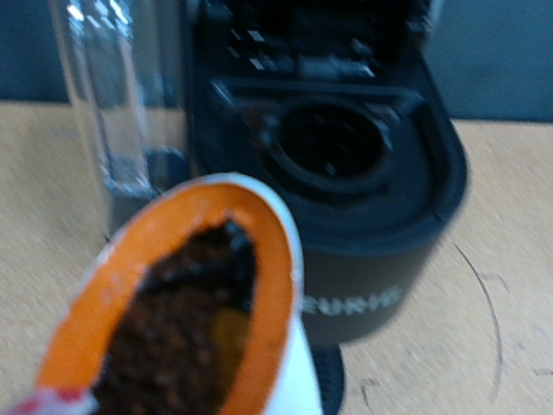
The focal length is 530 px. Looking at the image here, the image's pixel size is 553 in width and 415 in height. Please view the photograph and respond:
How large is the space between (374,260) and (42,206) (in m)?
0.416

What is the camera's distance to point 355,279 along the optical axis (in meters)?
0.202

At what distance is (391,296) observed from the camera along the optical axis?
8.87 inches

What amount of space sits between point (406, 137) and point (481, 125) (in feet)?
1.621

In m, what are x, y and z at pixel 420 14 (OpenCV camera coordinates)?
(0.064, -0.090, 0.250)

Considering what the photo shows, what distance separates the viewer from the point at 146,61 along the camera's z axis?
0.316m

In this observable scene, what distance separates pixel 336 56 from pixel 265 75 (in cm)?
3.5

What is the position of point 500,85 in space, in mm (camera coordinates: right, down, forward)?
(278, -157, 690)

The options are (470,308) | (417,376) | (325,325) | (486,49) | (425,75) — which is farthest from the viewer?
(486,49)

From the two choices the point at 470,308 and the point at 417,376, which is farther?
the point at 470,308

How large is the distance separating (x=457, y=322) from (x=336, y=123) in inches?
12.61

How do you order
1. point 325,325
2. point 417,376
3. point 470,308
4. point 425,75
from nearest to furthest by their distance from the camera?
point 325,325
point 425,75
point 417,376
point 470,308

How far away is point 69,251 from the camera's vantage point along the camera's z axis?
1.595 feet

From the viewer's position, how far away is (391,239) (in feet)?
0.641

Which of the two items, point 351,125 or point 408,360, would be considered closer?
point 351,125

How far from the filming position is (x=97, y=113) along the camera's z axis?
29.8 centimetres

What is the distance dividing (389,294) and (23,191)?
0.426 meters

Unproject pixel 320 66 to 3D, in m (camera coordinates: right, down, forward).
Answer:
(0.017, -0.067, 0.251)

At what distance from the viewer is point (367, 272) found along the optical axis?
20.0 centimetres

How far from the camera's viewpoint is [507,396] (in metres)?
0.458

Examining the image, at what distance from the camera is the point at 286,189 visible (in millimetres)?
214

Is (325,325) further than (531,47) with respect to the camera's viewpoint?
No

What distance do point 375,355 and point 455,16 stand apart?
1.282 ft
